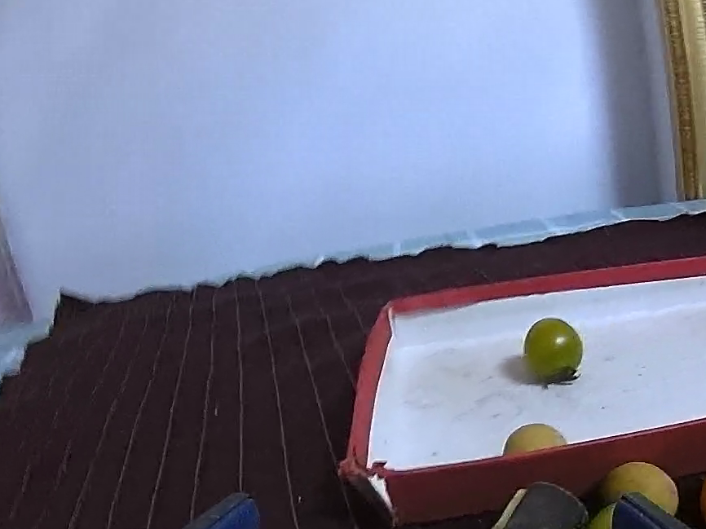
Does moving the green round fruit at pixel [550, 346] to the image centre require decreasing its x-coordinate?
A) yes
B) no

A

If the image were rotated a full 360 degrees, which side would the red box at pixel [490, 480] be on, right or left?
A) right
B) left

A

